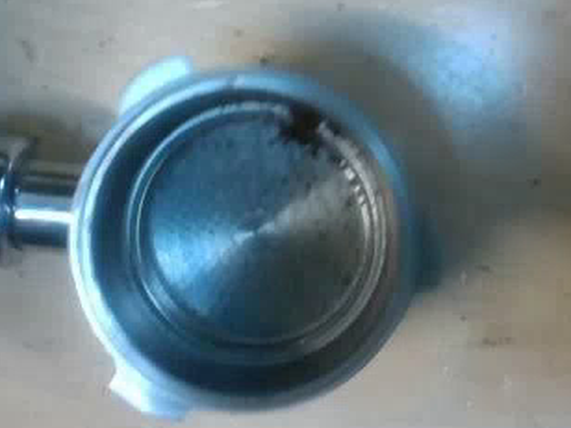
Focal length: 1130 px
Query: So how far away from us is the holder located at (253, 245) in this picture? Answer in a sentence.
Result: Its depth is about 23.0cm.
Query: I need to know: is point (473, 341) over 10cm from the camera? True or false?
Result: True
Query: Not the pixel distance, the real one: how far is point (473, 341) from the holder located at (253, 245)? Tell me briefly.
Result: Roughly 4.9cm in a straight line.
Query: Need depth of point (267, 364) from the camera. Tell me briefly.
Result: 22.9cm from the camera.
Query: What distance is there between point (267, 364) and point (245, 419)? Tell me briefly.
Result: About 1.9cm.
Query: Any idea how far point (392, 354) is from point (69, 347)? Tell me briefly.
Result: About 7.2cm.
